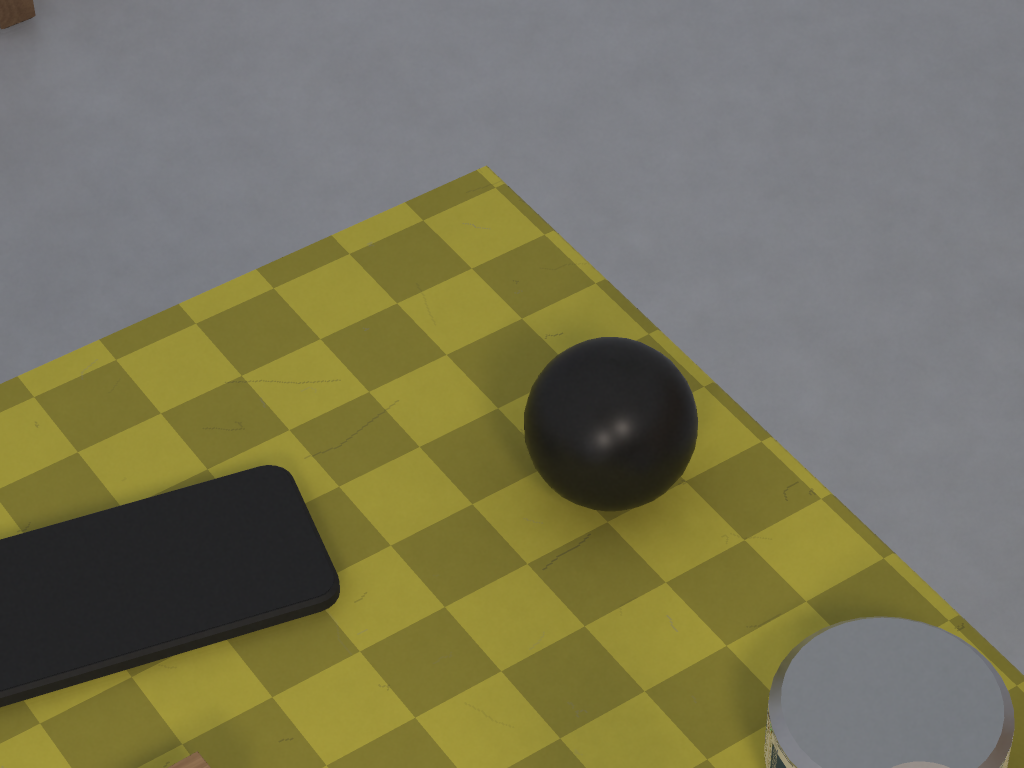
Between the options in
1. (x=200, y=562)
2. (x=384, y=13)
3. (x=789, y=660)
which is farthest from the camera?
(x=384, y=13)

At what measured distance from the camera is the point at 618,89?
2473mm

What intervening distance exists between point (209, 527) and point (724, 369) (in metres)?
1.211

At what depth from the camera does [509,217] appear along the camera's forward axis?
3.866 ft

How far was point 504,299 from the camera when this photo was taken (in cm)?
114.2

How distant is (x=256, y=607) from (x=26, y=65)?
1.580m

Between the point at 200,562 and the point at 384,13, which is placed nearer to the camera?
the point at 200,562

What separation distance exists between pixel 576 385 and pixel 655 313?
1.252 m

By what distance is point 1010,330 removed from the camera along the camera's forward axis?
7.363 ft

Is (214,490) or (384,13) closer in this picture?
(214,490)

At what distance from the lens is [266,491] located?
1.054 metres

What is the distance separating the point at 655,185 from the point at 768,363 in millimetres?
238

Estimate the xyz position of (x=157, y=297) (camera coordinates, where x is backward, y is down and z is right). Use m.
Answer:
(-2.282, -0.072, -0.297)

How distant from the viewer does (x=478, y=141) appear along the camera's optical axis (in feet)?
7.948

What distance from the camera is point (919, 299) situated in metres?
2.272

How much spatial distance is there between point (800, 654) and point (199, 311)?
0.319m

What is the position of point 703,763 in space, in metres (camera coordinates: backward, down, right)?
(-0.970, 0.135, 0.068)

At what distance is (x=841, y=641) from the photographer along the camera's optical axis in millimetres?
963

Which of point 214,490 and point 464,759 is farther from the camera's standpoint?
point 214,490

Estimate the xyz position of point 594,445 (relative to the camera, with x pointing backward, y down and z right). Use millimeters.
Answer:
(-1011, 23, 31)

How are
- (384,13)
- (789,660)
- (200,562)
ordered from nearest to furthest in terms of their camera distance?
(789,660)
(200,562)
(384,13)

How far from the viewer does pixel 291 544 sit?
1.034 metres

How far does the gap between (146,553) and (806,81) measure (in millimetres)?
1540
